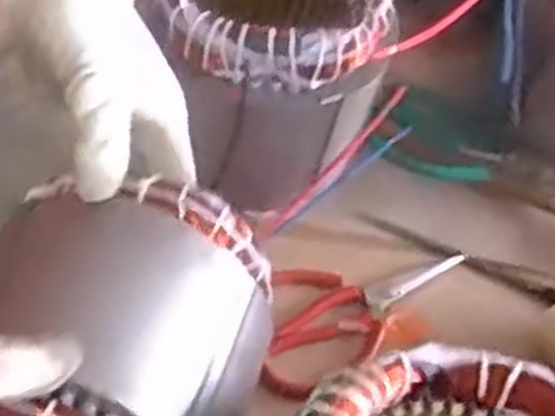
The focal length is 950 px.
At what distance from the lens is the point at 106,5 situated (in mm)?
471

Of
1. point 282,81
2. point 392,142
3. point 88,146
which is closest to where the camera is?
point 88,146

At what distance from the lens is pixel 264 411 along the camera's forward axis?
0.546 m

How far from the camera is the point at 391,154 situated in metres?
0.679

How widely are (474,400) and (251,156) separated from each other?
222mm

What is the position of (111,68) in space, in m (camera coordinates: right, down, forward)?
(-0.081, -0.069, 0.465)

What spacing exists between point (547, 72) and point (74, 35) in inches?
14.60

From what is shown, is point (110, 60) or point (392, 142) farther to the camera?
point (392, 142)

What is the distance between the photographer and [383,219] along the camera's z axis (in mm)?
679

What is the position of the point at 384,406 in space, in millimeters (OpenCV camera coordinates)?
(46, 86, 425)

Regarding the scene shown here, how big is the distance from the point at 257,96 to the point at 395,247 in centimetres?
16.6

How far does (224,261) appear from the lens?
469 mm

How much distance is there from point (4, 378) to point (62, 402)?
0.037m

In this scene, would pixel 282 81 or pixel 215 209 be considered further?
pixel 282 81

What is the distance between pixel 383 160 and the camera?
0.682 meters

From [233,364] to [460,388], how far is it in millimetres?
104

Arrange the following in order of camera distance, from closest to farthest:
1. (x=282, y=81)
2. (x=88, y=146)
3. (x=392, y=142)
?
(x=88, y=146) → (x=282, y=81) → (x=392, y=142)

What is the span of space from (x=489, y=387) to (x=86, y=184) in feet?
0.671

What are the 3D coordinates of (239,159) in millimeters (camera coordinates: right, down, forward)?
(-24, -30, 598)

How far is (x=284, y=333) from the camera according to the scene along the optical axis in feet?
1.970

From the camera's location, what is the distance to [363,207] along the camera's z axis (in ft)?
2.226

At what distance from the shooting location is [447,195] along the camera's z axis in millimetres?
683

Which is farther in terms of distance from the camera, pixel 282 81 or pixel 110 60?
pixel 282 81
